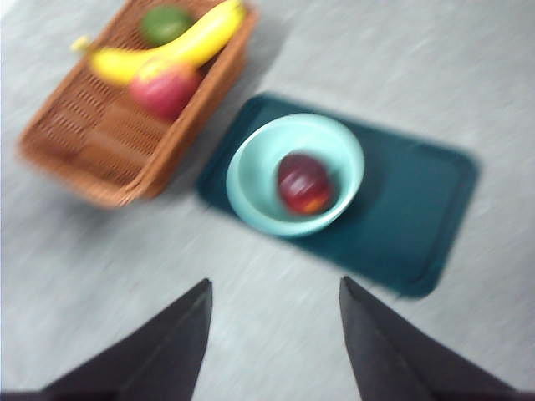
Relative to the jaws, the side-to-side position of the plum at pixel (303, 184) is 1.0 in right.
Measured sideways from the fingers, the position of the bowl at pixel (316, 135) is 1.6 in right.
For alignment with the dark tray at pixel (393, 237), the direction of travel is right.
